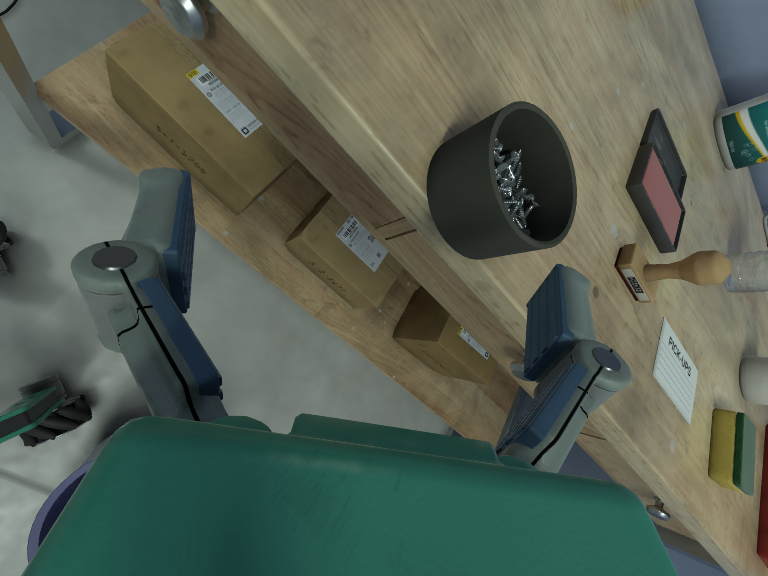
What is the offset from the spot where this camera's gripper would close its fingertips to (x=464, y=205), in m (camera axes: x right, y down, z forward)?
(0.046, -0.031, 0.068)

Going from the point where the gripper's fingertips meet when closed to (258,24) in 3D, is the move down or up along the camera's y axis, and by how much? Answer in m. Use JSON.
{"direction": "up", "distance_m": 0.117}

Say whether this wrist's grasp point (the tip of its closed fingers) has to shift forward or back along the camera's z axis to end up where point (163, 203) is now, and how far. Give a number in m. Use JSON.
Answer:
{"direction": "back", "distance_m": 0.034}

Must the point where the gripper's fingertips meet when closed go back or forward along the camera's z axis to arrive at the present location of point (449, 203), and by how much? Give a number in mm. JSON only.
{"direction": "forward", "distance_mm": 75}

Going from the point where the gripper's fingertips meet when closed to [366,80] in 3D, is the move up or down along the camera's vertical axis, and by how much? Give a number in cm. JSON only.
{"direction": "up", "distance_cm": 10.1}

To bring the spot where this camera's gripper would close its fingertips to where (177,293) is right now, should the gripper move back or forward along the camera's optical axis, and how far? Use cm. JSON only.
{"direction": "back", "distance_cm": 3.6}

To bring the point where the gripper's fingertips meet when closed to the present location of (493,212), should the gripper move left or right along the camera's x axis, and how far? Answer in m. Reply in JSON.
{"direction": "right", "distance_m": 0.059}

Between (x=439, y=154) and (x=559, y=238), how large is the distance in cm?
8.8

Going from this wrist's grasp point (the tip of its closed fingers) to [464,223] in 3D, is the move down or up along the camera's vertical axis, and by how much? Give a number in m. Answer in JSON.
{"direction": "up", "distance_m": 0.022}

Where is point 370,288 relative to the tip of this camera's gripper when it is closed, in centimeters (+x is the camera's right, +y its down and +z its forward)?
(-3.1, 1.6, 69.6)

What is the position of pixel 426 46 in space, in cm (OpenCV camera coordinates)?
(2.7, -15.5, 22.3)

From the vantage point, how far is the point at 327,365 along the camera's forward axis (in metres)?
1.114

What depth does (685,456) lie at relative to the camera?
0.422 meters

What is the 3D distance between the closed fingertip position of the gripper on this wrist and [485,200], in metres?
0.084

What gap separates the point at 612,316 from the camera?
0.340 metres

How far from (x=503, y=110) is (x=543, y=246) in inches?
3.01

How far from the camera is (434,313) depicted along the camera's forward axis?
90.1cm

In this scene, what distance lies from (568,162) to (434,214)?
0.092m

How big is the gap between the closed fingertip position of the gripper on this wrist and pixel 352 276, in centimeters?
67.5

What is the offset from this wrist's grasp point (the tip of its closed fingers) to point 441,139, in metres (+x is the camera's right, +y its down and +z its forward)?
(0.038, -0.081, 0.099)
